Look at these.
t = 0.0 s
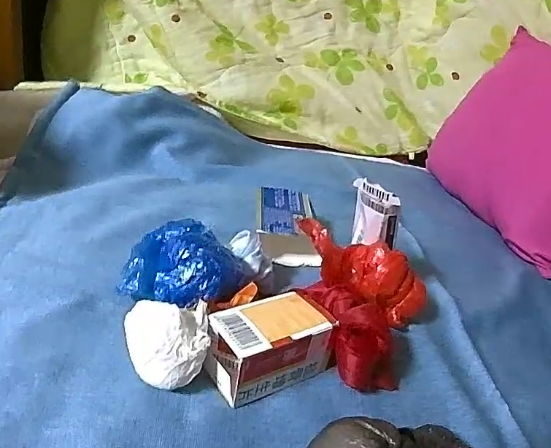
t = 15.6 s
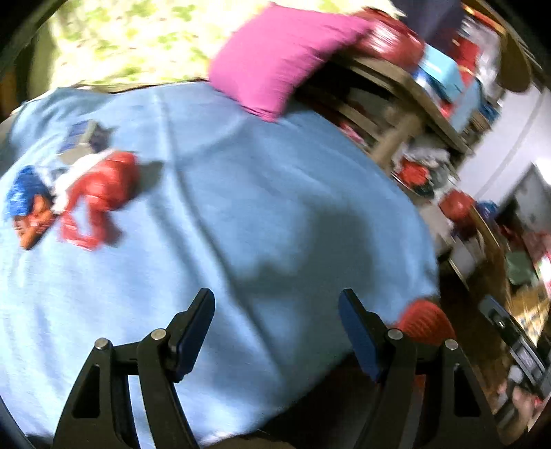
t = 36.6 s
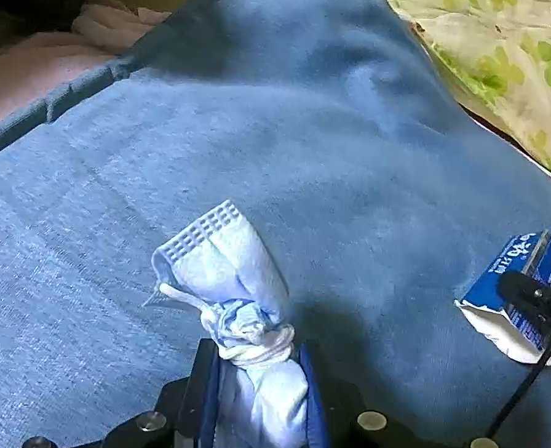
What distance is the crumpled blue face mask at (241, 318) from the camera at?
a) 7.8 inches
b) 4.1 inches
b
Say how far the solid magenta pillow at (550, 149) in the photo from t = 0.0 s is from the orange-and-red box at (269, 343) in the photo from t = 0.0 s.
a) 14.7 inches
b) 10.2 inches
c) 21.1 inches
c
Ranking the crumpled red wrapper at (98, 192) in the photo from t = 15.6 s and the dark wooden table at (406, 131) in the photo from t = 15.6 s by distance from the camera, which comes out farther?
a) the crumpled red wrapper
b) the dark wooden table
b
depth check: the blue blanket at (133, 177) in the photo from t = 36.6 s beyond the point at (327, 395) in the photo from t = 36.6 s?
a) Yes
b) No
a
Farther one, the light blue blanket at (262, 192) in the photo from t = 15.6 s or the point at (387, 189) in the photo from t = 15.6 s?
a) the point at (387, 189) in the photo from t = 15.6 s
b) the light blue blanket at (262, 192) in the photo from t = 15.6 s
a
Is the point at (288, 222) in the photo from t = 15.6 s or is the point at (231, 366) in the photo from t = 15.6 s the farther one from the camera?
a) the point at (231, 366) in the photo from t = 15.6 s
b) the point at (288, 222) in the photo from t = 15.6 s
b
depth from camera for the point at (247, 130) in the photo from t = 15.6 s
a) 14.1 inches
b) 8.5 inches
a
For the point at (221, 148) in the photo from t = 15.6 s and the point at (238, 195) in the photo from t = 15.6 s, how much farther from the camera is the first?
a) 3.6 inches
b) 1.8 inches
b
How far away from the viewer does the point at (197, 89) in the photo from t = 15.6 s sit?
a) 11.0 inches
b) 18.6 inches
b
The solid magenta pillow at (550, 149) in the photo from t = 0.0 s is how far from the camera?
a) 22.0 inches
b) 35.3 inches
a
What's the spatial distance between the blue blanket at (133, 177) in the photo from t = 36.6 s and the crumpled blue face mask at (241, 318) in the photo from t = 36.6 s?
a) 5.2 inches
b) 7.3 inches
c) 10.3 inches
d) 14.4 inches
a
